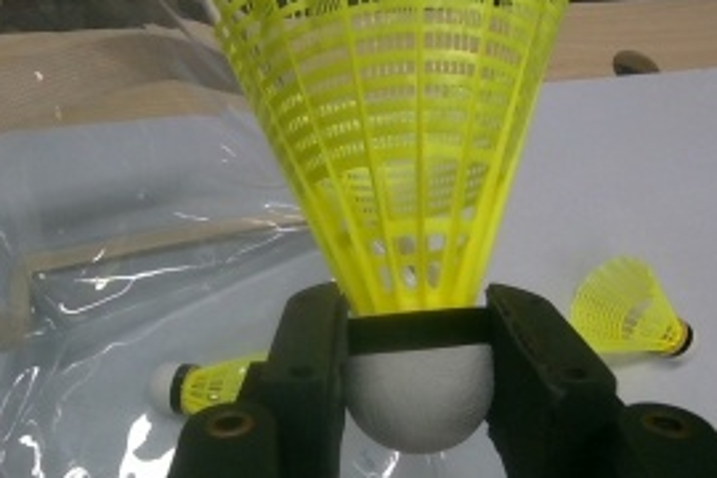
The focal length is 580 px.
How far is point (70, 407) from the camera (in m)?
0.298
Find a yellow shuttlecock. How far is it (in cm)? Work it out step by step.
Location: (625, 319)
Endpoints: (593, 271), (649, 352)
Size in pixels = sqrt((649 - 593)^2 + (352 - 271)^2) = 98 px
True size: about 6.2 cm
Distance = focal length * true size / size in pixels = 580 * 6.2 / 98 = 36.7 cm
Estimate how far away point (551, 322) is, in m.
0.091
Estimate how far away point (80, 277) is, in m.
0.320
